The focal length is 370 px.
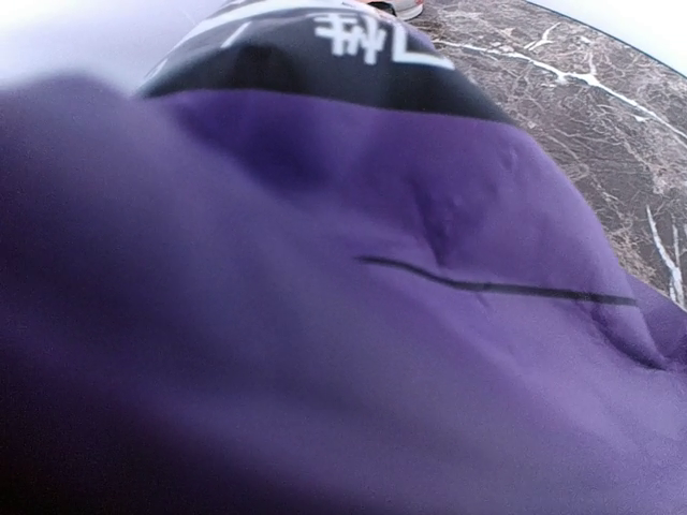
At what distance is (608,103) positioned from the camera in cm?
21.7

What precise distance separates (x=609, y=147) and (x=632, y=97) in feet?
0.232

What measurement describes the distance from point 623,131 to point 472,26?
7.70 inches

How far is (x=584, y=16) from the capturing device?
0.275 meters

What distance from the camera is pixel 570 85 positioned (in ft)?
0.779

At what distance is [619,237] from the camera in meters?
0.177

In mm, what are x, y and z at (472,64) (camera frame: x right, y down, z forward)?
(126, -175, 286)

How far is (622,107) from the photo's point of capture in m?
0.211

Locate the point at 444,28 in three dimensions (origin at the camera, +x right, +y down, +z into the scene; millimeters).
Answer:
(117, -242, 324)

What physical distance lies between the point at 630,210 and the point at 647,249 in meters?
0.028

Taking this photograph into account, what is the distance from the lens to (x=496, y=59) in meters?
0.279

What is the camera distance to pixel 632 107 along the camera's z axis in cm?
20.7

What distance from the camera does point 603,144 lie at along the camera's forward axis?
0.206m

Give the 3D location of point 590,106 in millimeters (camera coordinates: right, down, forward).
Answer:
(201, -119, 222)

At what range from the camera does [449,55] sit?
303mm
